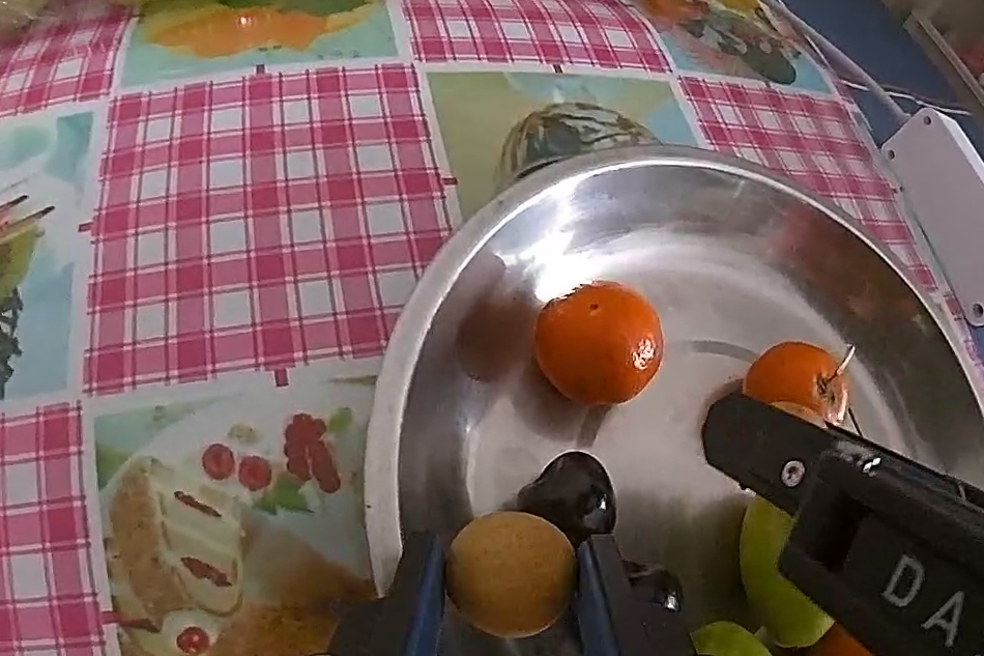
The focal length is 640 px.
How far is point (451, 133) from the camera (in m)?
0.223
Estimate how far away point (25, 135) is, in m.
0.179
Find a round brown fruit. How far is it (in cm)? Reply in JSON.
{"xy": [512, 563], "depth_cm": 11.1}
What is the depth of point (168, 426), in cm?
16.1
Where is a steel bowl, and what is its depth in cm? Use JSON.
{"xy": [742, 264], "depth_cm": 22.6}
